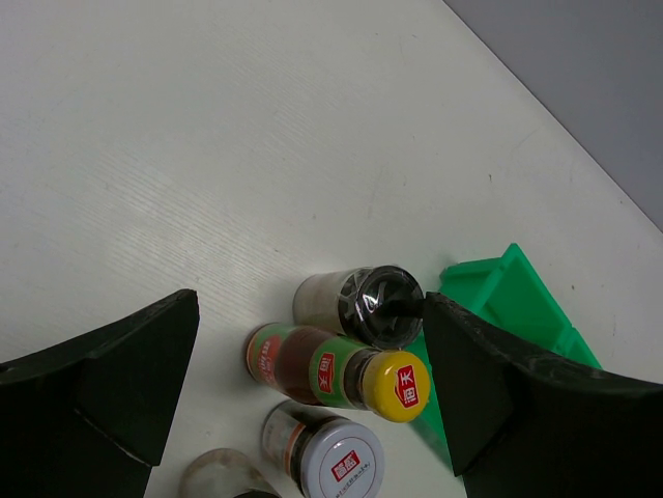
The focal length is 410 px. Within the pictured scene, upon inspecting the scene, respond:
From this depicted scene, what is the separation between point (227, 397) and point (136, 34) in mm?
315

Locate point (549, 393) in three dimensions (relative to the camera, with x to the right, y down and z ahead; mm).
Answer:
(36, 22, 64)

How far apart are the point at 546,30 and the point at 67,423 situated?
0.615 meters

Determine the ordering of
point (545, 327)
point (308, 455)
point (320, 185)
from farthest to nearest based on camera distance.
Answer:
1. point (545, 327)
2. point (320, 185)
3. point (308, 455)

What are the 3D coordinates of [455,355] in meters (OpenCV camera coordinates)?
(0.036, 0.028, 0.112)

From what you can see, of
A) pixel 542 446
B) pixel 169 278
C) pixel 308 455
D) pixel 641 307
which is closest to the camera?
pixel 542 446

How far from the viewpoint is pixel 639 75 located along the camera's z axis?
0.500 metres

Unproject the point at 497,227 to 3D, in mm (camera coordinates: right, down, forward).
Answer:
(220, -32, 511)

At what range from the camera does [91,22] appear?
32.6 cm

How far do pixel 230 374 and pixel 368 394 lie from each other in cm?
18.1

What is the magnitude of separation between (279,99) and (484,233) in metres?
0.291

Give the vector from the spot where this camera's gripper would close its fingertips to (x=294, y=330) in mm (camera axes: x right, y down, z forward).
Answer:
(-15, 37, 136)

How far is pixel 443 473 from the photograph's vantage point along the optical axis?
426 millimetres

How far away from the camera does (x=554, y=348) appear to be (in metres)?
0.416

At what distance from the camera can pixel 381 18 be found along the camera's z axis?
0.466 meters

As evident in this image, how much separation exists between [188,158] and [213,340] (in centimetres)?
15.6

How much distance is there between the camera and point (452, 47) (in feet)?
1.683

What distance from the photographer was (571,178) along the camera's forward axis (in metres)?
0.598

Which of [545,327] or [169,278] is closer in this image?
[169,278]

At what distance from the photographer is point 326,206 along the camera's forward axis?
40.3 centimetres

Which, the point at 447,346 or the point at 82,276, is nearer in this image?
the point at 447,346

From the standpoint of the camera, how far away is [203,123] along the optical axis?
1.172ft

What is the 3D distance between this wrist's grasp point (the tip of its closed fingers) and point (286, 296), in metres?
0.226

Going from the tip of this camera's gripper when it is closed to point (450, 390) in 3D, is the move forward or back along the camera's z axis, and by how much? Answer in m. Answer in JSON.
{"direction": "back", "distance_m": 0.033}

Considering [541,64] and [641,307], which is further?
[641,307]

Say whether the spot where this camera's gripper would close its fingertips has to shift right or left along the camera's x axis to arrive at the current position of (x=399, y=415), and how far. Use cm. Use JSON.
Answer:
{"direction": "right", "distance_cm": 4.1}

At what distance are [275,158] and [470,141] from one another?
26.6cm
